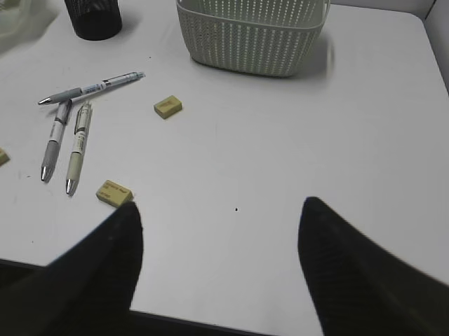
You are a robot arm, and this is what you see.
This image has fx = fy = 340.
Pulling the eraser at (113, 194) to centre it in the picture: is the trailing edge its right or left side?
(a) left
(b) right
a
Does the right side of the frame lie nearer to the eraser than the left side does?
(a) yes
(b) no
b
